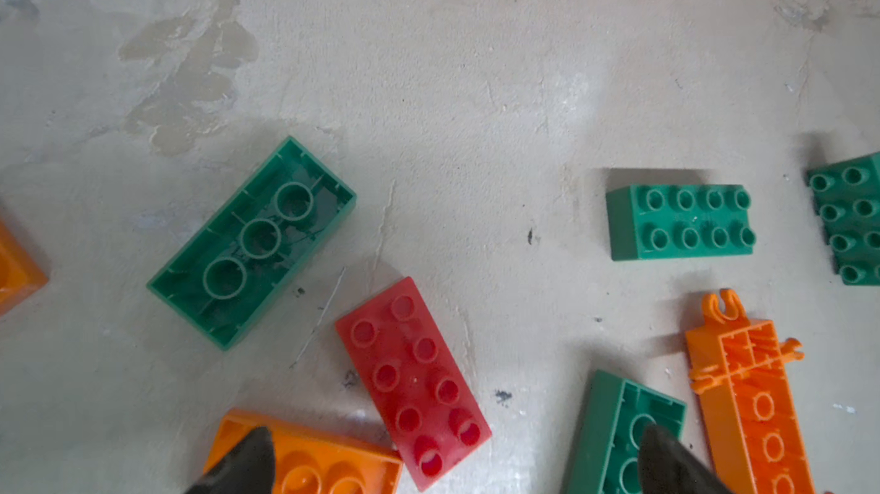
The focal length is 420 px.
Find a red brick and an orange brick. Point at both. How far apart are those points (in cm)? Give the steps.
Red brick: at (411, 381), depth ≈ 15.2 cm
Orange brick: at (335, 489), depth ≈ 14.8 cm
Difference across the image ≈ 4.4 cm
Depth difference = 15.2 − 14.8 = 0.4 cm
Total distance = √(difference across the image² + depth difference²) = √(4.4² + 0.4²) = 4.4 cm
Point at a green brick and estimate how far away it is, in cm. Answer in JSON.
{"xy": [610, 489], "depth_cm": 16.5}
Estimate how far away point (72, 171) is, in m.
0.151
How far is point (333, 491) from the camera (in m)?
0.145
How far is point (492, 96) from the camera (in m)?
0.197
